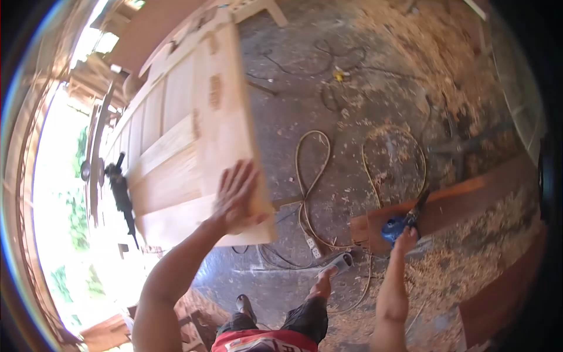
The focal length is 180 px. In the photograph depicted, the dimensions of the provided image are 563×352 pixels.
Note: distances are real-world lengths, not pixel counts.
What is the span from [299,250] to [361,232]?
1.600ft

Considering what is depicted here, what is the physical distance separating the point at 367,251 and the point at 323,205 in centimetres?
43.7

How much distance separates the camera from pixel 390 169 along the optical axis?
3.262 feet

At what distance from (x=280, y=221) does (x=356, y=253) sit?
0.584 metres

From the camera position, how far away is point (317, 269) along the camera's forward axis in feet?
3.843

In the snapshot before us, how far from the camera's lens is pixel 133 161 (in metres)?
0.716

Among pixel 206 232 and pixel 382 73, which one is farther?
pixel 382 73

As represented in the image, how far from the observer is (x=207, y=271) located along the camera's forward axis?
161.3 cm

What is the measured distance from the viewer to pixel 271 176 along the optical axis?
1.361 m

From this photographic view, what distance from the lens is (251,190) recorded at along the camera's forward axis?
38.4cm

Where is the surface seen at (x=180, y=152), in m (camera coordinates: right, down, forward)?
(-0.303, -0.082, 0.503)

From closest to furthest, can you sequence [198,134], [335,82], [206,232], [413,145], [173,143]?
[206,232], [198,134], [173,143], [413,145], [335,82]

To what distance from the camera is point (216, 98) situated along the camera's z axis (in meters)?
0.451

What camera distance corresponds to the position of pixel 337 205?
3.730 ft

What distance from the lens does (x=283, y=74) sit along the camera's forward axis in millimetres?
1349

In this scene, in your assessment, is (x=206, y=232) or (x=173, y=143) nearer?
(x=206, y=232)

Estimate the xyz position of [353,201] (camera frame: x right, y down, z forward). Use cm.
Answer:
(49.6, 14.4, 108.7)

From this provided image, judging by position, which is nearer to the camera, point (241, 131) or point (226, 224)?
point (226, 224)

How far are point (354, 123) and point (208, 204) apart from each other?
1.063 meters

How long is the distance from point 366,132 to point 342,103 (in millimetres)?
270

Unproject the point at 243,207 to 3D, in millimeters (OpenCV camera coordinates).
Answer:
(-73, 62, 380)

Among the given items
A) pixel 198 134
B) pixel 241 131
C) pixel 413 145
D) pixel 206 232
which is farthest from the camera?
pixel 413 145

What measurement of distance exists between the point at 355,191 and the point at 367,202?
0.109 m
